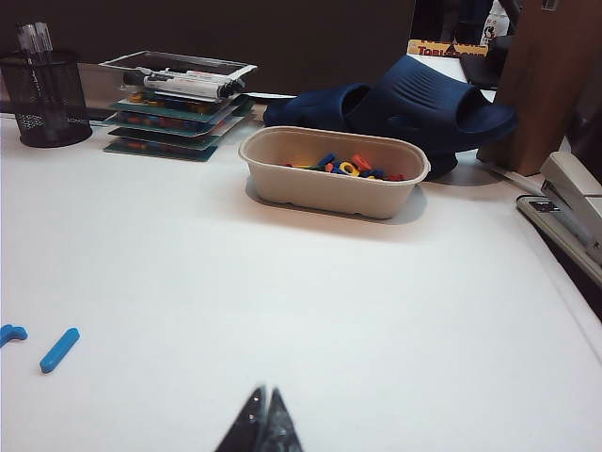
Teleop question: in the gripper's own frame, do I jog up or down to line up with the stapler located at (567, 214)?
Down.
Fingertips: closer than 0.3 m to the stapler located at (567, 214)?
No.
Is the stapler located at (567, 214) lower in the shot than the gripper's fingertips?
No.
